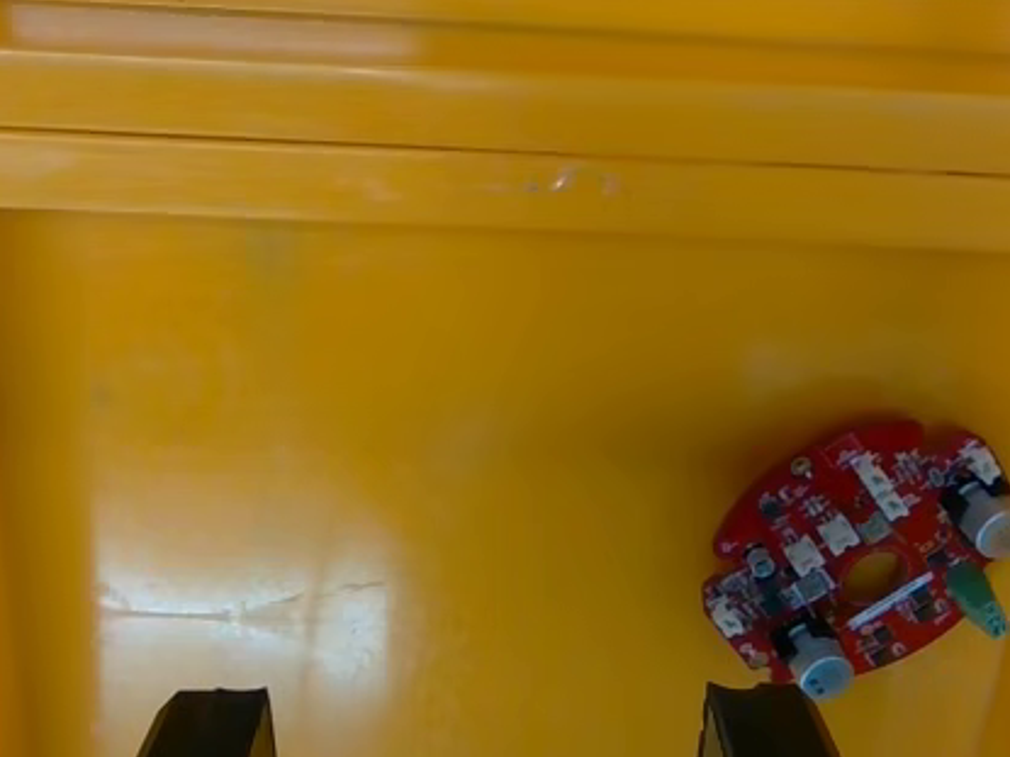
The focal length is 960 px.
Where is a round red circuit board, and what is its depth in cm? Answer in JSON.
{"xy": [872, 536], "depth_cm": 26.5}
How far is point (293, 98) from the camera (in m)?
0.177
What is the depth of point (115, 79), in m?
0.175
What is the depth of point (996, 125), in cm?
18.1
